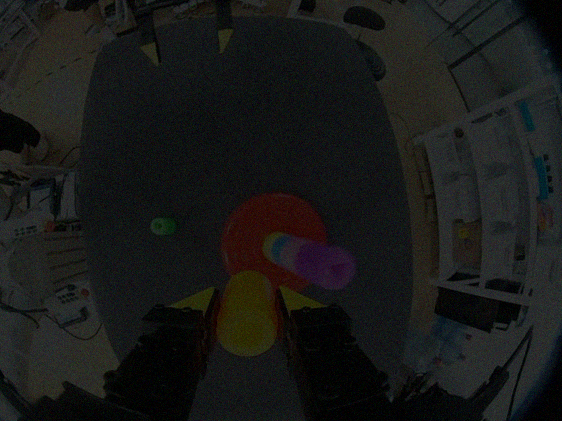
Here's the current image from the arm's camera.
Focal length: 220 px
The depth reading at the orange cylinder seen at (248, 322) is 8 centimeters.
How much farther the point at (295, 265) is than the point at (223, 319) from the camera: 11 centimeters.
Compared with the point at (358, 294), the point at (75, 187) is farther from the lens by 22 centimeters.
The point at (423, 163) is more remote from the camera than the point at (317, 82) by 97 centimeters.
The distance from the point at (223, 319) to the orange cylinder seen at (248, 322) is 1 centimeter.
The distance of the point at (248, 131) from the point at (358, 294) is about 37 centimeters.
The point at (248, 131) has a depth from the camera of 35 centimeters.
